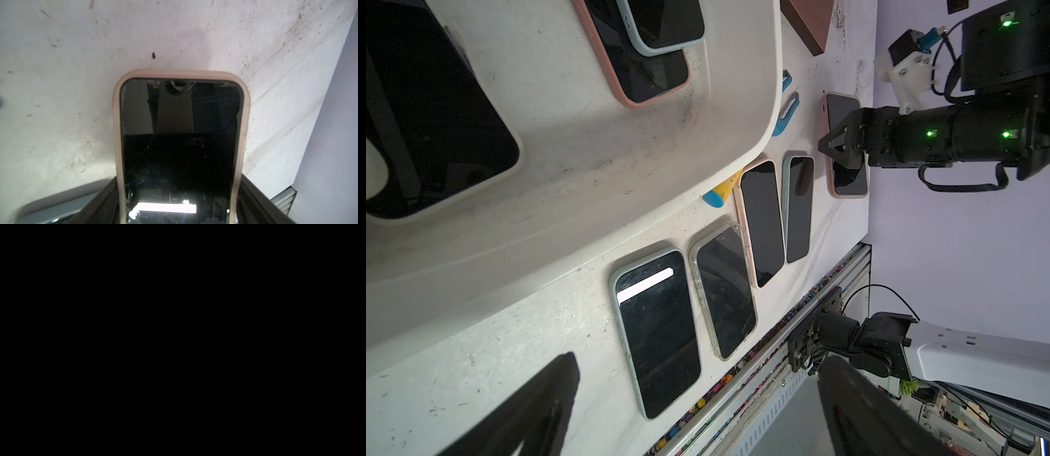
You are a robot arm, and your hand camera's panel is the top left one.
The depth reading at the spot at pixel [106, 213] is 2.9 inches.
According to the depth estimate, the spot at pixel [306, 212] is 11.6 inches from the camera.
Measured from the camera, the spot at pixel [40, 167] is 3.4 inches away.
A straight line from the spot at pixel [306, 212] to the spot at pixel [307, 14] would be 15.7 inches long.
